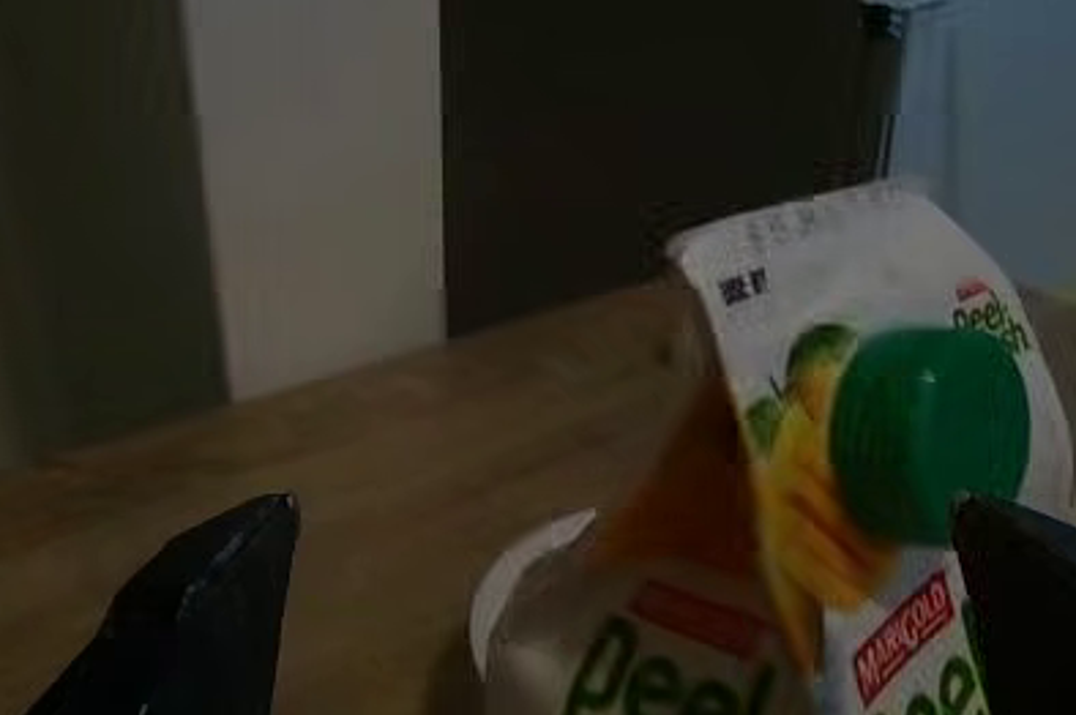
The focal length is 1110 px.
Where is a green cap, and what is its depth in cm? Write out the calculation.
Location: (929, 413)
Endpoints: (929, 328), (929, 544)
Apparent size = 544 - 328 = 216 px
Actual size ≈ 2.5 cm
Depth = focal length * actual size / apparent size = 1110 * 2.5 / 216 = 12.8 cm
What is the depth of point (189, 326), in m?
0.611
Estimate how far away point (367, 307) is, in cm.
63.7
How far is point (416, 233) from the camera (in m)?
0.639
